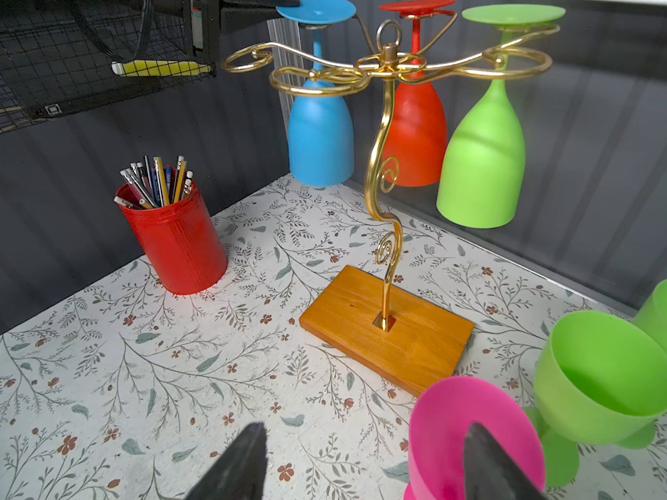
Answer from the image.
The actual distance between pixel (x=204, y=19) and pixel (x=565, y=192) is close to 19.4 in.
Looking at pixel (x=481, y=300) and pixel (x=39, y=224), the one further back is pixel (x=39, y=224).
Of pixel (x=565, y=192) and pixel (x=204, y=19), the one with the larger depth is pixel (x=565, y=192).
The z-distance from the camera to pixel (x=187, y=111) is 24.9 in.
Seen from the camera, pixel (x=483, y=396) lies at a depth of 9.0 in.
